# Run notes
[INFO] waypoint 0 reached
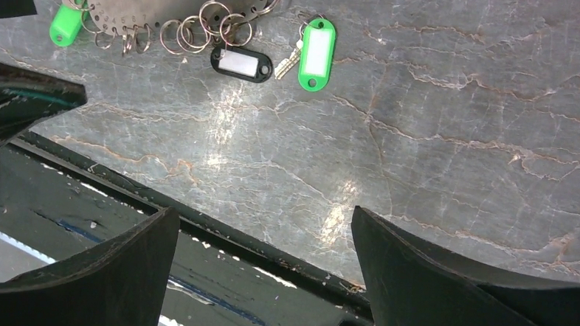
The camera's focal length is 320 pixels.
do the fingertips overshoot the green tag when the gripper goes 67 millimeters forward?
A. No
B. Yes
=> A
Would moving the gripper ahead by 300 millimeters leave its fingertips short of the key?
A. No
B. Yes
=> A
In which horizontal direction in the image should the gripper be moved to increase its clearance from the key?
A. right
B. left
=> B
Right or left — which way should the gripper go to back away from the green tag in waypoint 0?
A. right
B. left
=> B
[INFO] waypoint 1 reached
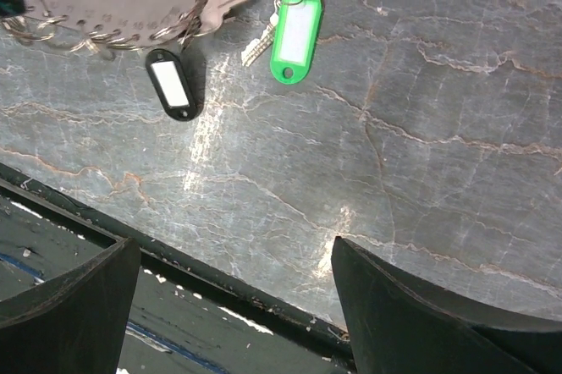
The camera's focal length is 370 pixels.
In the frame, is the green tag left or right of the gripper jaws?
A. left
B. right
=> B
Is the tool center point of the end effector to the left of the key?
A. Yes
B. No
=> A
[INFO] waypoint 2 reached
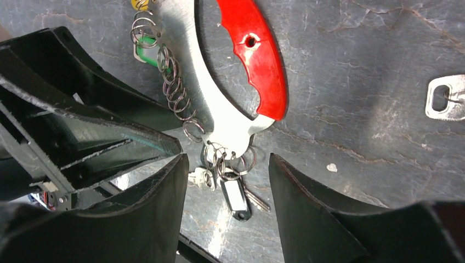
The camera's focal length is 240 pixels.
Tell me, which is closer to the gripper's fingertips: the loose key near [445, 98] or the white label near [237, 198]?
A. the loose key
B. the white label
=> B
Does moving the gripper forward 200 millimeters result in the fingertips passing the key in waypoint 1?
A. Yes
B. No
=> A
